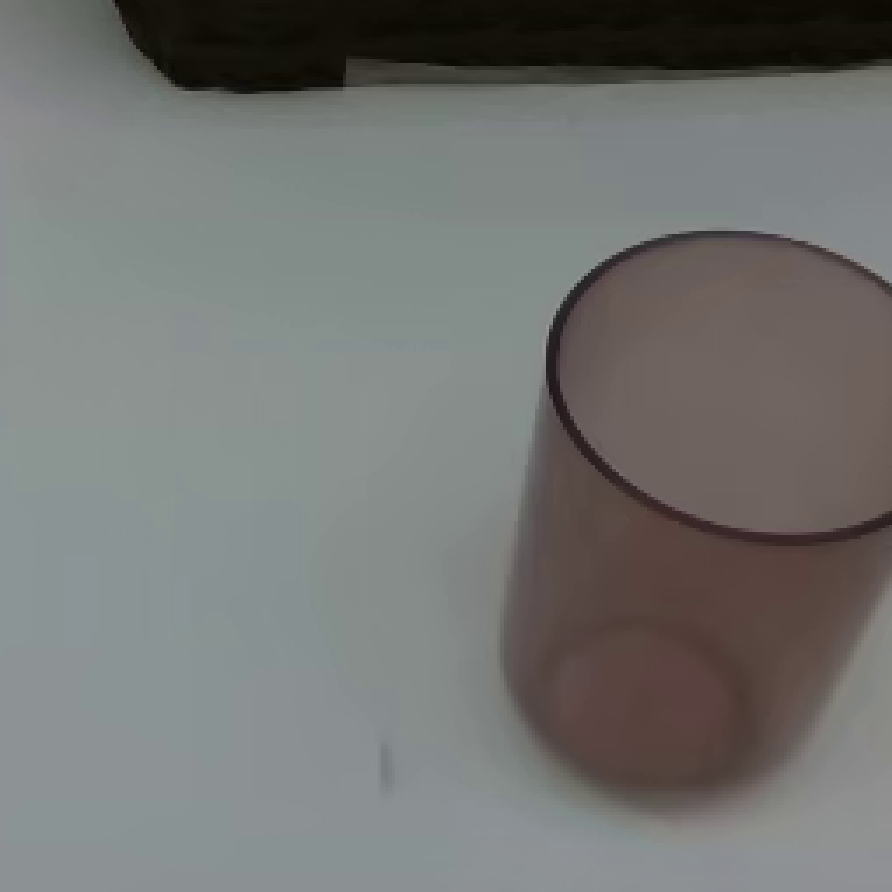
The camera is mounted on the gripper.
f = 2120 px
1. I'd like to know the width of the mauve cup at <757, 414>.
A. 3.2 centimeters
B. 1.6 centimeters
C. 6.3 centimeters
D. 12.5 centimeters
C
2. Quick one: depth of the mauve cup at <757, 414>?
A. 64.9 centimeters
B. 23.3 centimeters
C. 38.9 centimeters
C
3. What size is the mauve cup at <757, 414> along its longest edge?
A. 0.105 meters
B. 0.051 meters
A
